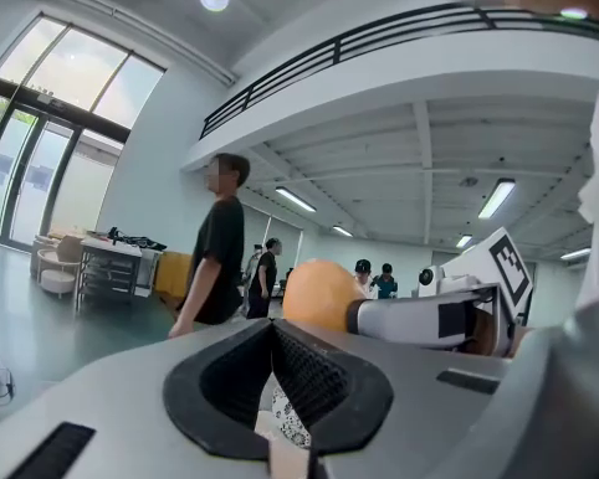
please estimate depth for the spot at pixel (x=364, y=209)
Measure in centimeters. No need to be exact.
Around 401 centimeters.
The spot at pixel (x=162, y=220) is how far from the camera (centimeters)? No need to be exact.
Around 290 centimeters.
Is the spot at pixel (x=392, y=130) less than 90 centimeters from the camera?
No.
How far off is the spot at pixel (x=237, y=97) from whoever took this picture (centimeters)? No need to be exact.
Around 263 centimeters.
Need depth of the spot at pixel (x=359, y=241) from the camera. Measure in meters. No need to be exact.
Around 5.89 meters.
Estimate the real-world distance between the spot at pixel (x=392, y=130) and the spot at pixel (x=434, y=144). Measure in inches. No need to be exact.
Around 20 inches.
